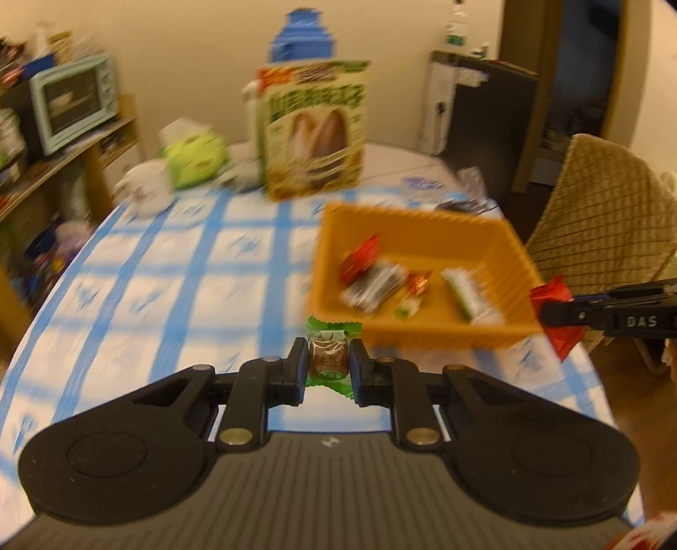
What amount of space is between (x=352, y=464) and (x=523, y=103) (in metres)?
1.095

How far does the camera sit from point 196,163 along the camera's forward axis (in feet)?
1.897

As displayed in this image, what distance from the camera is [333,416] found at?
275mm

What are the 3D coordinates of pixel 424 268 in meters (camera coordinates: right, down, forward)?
(0.121, -0.009, 0.439)

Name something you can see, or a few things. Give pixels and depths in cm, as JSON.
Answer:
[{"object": "orange tray", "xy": [427, 215], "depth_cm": 42.8}, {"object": "green-wrapped candy", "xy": [330, 355], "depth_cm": 13.5}]

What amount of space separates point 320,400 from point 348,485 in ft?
0.831

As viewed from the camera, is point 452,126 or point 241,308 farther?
point 452,126

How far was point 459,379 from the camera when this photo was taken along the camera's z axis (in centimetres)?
8.5

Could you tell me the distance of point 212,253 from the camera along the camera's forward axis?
44.0 centimetres

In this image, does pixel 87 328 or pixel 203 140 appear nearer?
pixel 87 328

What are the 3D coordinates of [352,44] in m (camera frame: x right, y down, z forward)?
(0.055, -0.832, 0.934)

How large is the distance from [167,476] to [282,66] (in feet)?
1.636

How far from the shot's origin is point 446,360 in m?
0.326

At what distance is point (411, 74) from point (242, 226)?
0.956 meters

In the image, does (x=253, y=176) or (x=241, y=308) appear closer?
(x=241, y=308)

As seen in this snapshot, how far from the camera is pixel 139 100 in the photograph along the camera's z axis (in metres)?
1.006

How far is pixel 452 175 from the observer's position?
0.705m

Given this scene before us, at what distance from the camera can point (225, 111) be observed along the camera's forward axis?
1096mm
